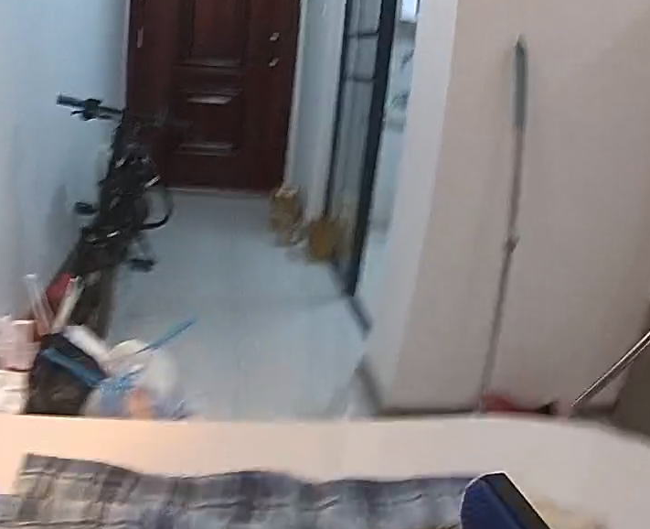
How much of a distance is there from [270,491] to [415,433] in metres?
0.169

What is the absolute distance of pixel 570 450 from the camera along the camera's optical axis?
1.653 feet

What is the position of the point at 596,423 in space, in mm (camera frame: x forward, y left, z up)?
(1868, -1034, -556)

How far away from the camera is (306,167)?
3.647m

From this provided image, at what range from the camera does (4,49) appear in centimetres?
145.4

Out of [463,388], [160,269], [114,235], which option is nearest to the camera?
[463,388]

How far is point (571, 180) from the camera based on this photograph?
5.108ft

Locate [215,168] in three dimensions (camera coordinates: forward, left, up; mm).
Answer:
(4078, 797, 715)

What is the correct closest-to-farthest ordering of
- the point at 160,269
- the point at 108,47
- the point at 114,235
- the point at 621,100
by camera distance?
the point at 621,100 → the point at 114,235 → the point at 160,269 → the point at 108,47

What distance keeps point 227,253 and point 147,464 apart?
2655 millimetres

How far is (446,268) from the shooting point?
62.22 inches

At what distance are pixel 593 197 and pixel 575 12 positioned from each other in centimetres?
55.2

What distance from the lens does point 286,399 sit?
1838 millimetres

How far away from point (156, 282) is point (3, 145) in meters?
1.124

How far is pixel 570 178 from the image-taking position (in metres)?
1.554

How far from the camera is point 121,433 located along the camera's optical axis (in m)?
0.431

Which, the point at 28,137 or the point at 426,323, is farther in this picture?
the point at 28,137

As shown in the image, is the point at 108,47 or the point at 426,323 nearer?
the point at 426,323

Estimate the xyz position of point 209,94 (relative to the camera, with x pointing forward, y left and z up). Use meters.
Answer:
(3.881, 0.797, 1.236)

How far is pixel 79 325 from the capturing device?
1746mm

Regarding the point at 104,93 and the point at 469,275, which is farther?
the point at 104,93

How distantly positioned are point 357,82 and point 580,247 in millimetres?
1480

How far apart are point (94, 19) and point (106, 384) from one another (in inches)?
84.70
